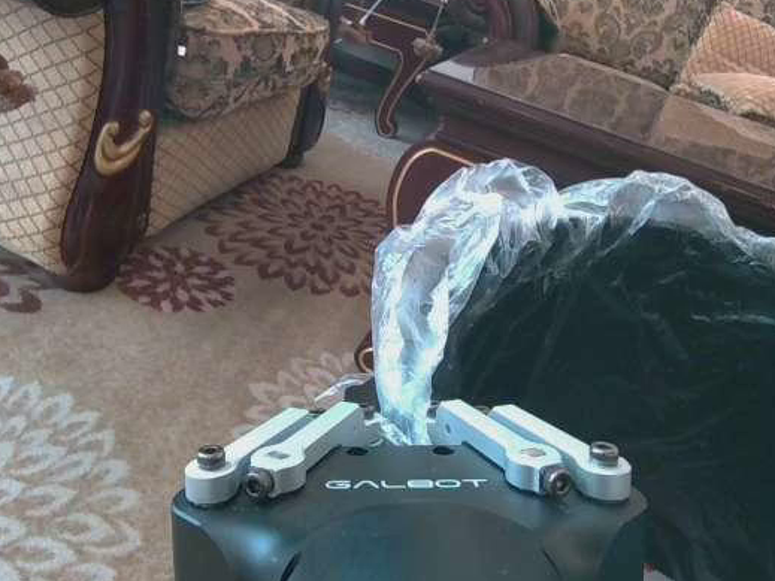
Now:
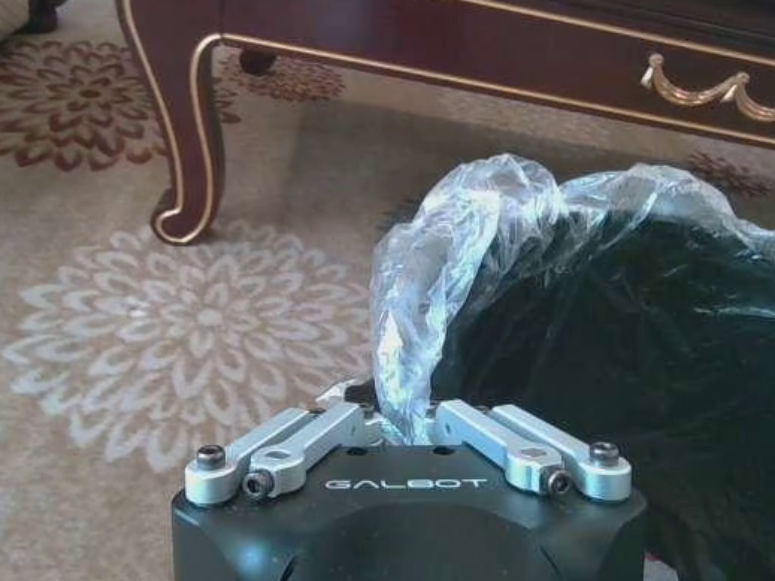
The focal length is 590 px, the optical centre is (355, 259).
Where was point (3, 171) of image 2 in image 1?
[248, 279]
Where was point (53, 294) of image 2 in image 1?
[272, 393]
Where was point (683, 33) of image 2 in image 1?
out of view
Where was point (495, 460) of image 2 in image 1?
moved
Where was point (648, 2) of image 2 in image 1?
out of view
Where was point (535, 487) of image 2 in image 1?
moved
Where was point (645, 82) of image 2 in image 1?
out of view
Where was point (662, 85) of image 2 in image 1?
out of view
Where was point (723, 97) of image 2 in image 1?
out of view
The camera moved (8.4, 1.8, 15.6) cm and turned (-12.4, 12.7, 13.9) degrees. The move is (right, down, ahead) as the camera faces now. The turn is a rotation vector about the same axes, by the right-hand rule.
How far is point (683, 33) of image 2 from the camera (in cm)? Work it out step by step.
Same point in image 1: out of view, so can't triangulate
Estimated depth ~ 67.0 cm
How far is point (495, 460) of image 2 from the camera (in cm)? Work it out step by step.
Same point in image 1: it moved, so can't triangulate
Estimated depth ~ 14.5 cm
